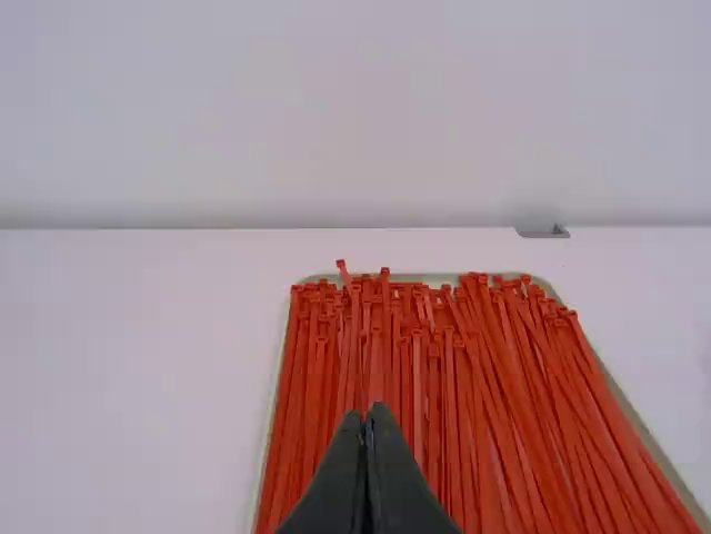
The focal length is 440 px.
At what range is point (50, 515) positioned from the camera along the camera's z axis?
0.25m

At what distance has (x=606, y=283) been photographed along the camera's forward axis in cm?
46.4

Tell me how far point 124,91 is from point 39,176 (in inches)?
6.44

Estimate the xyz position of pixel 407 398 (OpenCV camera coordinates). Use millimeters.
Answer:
(31, 93, 317)

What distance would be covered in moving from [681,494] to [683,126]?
0.47 metres

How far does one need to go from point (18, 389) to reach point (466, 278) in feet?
1.29

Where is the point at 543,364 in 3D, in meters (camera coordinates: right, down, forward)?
(0.145, 0.075, 0.350)

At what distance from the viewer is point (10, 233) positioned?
53.8 centimetres

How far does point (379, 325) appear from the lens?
37.9 cm

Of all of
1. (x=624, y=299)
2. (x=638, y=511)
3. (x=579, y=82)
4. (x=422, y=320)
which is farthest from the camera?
(x=579, y=82)

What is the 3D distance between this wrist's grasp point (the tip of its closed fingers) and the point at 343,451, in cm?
2.4

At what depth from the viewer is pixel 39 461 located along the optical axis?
0.28 meters

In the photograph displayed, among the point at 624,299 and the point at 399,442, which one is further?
the point at 624,299

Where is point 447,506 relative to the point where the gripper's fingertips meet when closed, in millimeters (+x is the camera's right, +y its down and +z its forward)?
(47, 103, 157)

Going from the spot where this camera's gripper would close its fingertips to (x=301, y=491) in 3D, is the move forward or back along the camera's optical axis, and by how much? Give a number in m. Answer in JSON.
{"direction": "forward", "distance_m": 0.164}

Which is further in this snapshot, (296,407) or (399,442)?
(296,407)

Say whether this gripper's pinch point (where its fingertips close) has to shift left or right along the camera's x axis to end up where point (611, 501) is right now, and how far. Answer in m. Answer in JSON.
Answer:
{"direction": "right", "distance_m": 0.147}

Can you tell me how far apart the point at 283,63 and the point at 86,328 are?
13.55 inches

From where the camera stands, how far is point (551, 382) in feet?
1.09

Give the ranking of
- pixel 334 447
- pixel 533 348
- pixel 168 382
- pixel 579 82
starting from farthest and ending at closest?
pixel 579 82 > pixel 533 348 > pixel 168 382 > pixel 334 447

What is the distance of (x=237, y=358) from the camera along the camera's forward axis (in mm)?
360

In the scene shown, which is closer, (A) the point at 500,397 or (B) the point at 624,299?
(A) the point at 500,397

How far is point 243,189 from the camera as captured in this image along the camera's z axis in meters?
0.56

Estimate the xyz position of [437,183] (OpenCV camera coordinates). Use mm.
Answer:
(94, -115, 566)

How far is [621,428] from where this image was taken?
11.81 inches

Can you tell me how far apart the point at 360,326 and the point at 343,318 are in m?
0.02

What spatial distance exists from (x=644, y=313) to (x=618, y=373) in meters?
0.10
